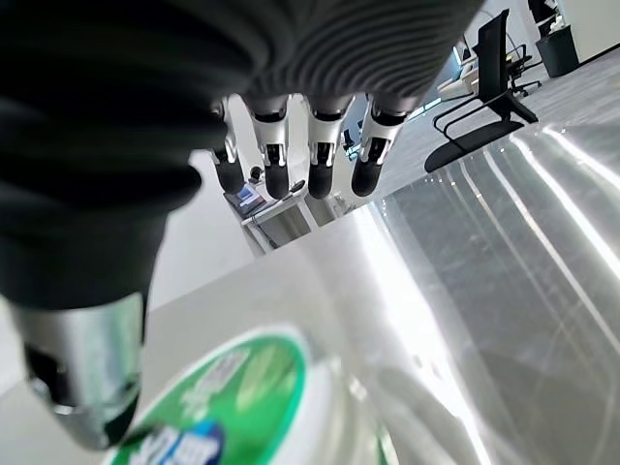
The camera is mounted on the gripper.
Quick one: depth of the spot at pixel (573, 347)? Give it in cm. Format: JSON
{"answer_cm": 15.4}

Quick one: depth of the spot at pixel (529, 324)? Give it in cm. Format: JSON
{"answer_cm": 17.7}

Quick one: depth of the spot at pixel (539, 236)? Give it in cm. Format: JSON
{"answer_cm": 22.7}

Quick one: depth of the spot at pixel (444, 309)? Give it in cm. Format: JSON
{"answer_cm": 21.3}

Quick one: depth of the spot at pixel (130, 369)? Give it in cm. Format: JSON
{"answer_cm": 6.4}

